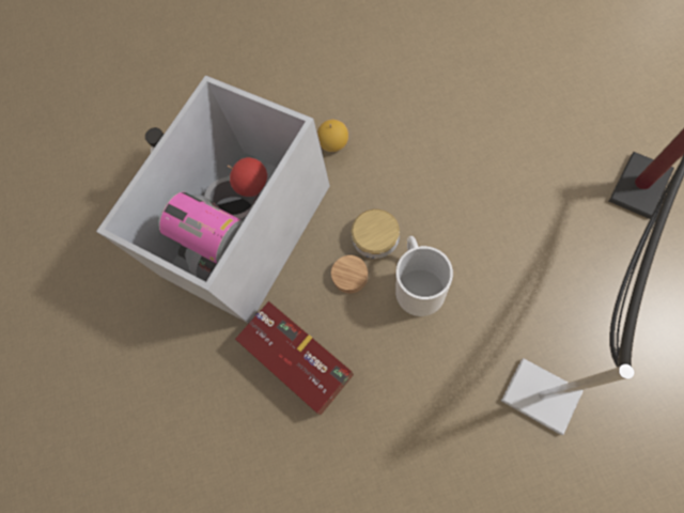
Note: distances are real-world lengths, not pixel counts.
How far apart, point to point, are the spot at pixel (267, 275) and the spot at pixel (99, 201)? No need to be exact. Answer in a sentence.
Answer:
I get 41 cm.
What's the z-distance of the can near (198, 226) from the camera? No need to be exact. Answer in a sentence.
Answer:
Its depth is about 73 cm.
What distance separates the box near (295, 357) from the camera? No need to be exact. Tell me briefly.
Answer:
Maybe 82 cm.
Identify the one closer to the camera: the spot at pixel (18, 202) or the cylinder near (350, 274). Answer in a sentence.
Answer:
The cylinder near (350, 274) is the nearer one.
The spot at pixel (99, 201) — depth? No need to be exact. Tell me briefly.
Answer:
About 101 cm from the camera.
Say how far the spot at pixel (208, 172) is from the can near (198, 226). No need to be exact. Tell me briefly.
Answer:
Approximately 23 cm.
Now find how far the spot at pixel (223, 204) is from the box near (295, 357). No need to be exact. Tell me briefly.
Answer:
approx 31 cm
What distance is the spot at pixel (262, 150) from the camera at? No need to be exact. Tell me briefly.
Answer:
Maybe 96 cm.
